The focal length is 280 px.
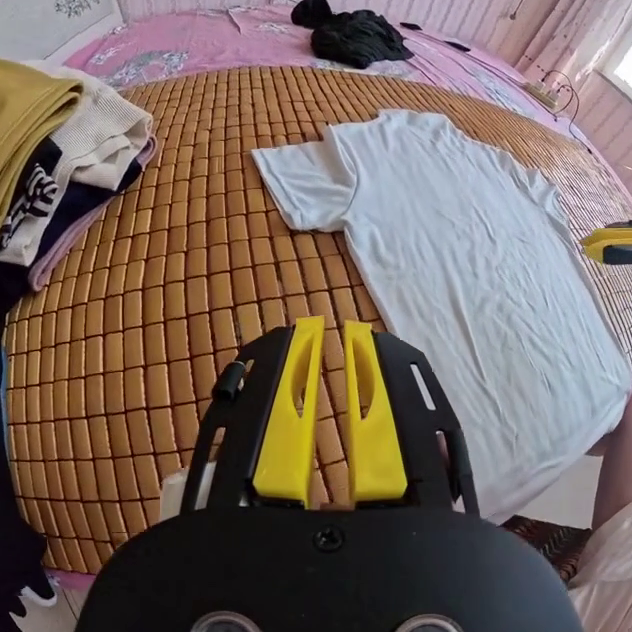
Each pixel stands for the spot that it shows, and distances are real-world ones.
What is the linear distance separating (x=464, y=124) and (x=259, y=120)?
45.3 centimetres

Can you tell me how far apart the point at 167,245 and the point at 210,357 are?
143 mm

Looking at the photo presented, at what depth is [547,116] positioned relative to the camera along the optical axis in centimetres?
74.8

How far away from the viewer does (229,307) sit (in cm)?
26.4

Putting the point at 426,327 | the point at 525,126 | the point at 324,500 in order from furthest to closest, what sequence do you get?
the point at 525,126
the point at 426,327
the point at 324,500

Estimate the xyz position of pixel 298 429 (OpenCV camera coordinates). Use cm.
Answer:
(-0.5, 3.1, 7.4)

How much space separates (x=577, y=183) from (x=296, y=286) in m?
0.867

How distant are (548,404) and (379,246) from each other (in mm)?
287

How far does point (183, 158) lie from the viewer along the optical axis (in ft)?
1.113

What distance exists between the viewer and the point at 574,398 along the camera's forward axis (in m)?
0.267

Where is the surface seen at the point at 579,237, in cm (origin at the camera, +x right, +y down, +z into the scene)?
(54.5, -16.7, 41.1)

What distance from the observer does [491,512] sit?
0.725 feet

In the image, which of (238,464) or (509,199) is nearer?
(238,464)

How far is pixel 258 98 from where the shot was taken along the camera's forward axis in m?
0.422

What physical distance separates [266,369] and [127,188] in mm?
376

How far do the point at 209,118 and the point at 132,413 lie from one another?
446mm

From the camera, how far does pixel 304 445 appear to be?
7.0cm

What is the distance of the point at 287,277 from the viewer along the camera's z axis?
0.282 metres

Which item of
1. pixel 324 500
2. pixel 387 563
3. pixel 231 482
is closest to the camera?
pixel 387 563

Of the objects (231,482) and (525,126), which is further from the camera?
(525,126)

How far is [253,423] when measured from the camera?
0.075 meters

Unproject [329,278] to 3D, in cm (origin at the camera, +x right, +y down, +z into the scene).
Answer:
(1.4, -3.8, 28.8)

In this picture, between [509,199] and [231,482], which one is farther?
[509,199]
